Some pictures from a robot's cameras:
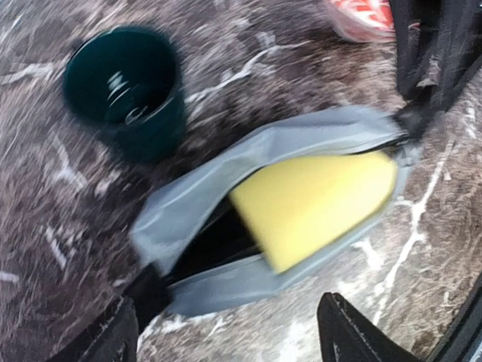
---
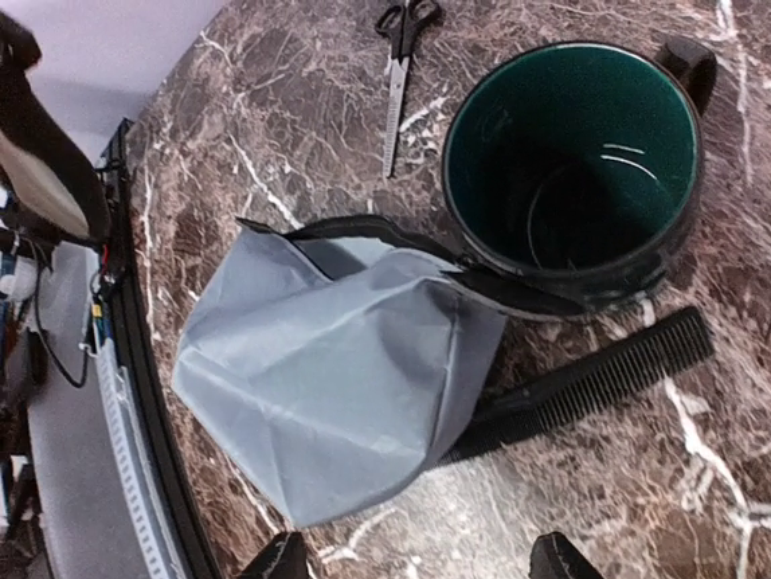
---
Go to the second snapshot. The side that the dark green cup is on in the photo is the right.
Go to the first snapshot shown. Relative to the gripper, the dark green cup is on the left.
